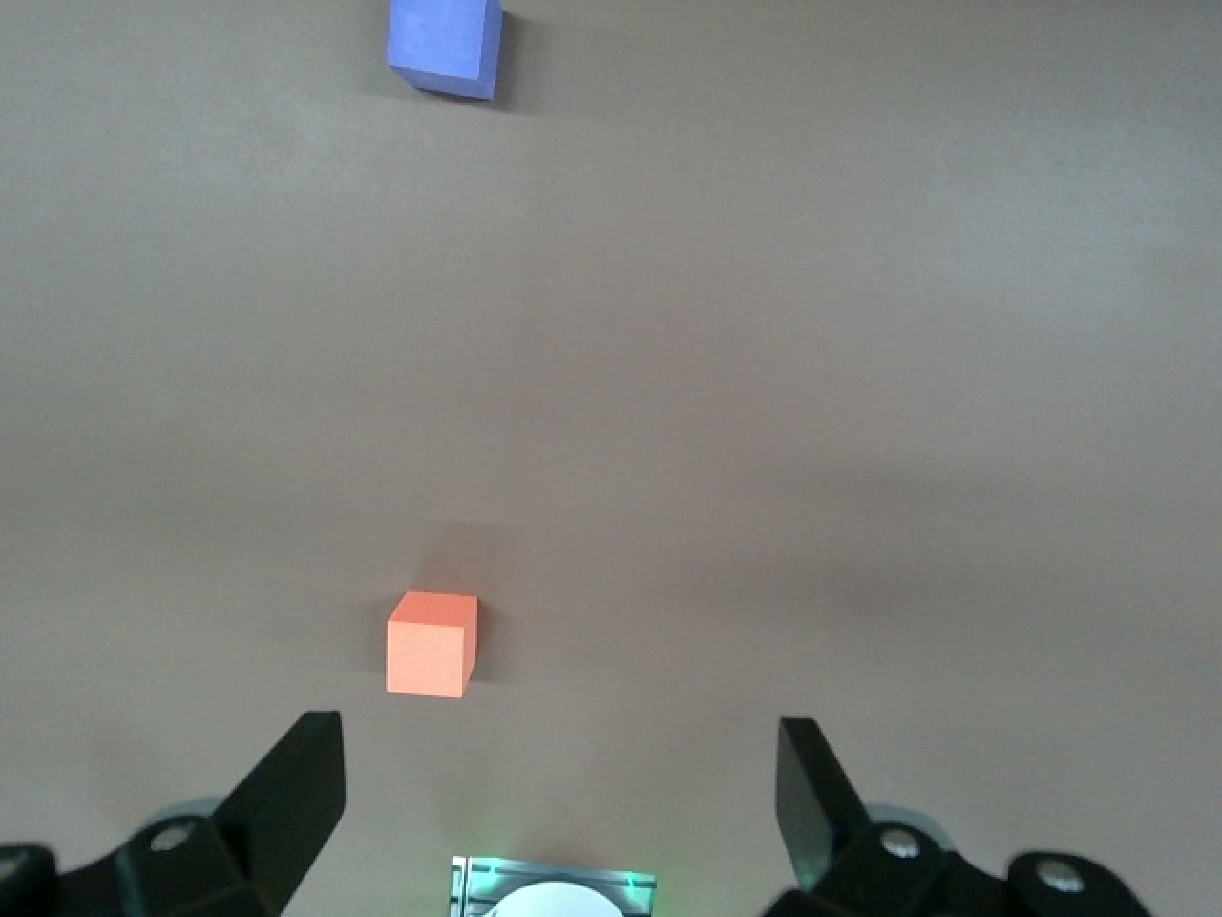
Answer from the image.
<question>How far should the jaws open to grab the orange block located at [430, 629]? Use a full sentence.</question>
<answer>The estimated width of the orange block located at [430, 629] is 6.6 centimetres.</answer>
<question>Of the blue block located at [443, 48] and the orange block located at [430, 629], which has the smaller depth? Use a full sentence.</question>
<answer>Weighing the blue block located at [443, 48] against the orange block located at [430, 629] for camera distance, the nearer is the blue block.</answer>
